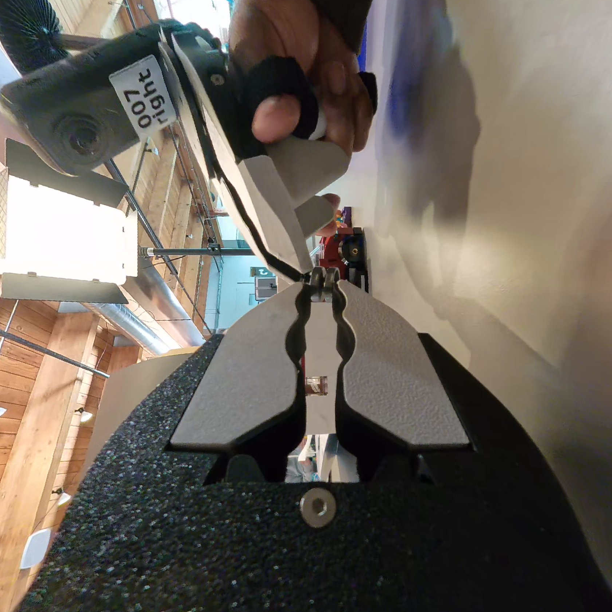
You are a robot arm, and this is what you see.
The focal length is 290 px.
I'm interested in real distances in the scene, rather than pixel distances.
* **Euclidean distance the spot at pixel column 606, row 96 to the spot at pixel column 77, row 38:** 189.2 centimeters
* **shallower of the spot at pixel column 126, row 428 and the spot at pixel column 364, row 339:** the spot at pixel column 126, row 428
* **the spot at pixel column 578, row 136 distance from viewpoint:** 7.5 centimeters
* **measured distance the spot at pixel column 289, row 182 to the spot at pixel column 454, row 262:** 8.6 centimeters
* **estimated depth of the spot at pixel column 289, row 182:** 14.2 centimeters
